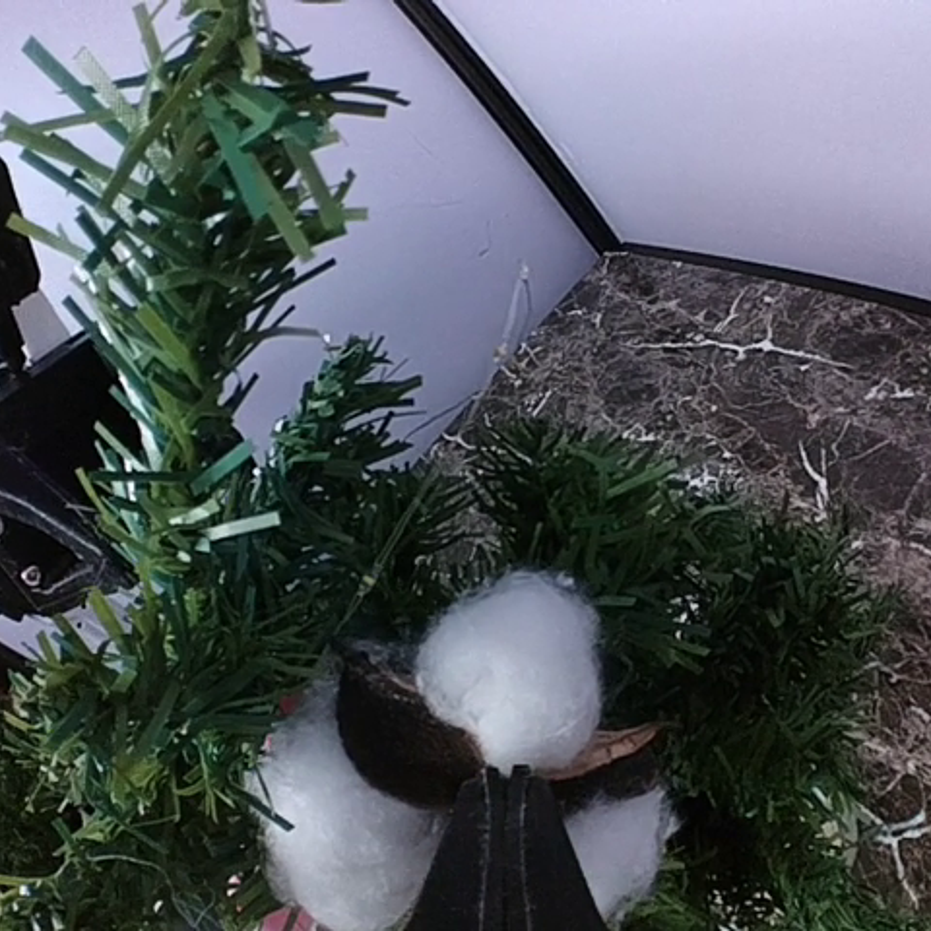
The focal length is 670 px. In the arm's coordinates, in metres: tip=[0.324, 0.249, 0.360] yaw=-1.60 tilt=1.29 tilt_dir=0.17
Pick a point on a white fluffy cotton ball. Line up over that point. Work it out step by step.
White fluffy cotton ball: pixel (509, 674)
Where the gripper would land: (846, 901)
Gap right in the picture ≈ 0.011 m, ignoring height (the point only appears left of the landing spot because of the viewpoint)
Gap up in the picture ≈ 0.014 m
Picture right, in the arm's axes = (cos(yaw), sin(yaw)) = (cos(-1.60), sin(-1.60)) = (-0.029, -1.000)
Picture up, in the arm's axes = (-sin(yaw), cos(yaw)) = (1.000, -0.029)
Move = gap right · picture right + gap up · picture up = 0.011 · (-0.029, -1.000) + 0.014 · (1.000, -0.029) = (0.014, -0.011) m
Goal = tip + move = (0.324, 0.249) + (0.014, -0.011) = (0.338, 0.238) m
Distance to move = √(0.014² + (-0.011)²) = 0.018 m
Lined up to begin with (within 0.02 m)? 0.018 < 0.02, so yes
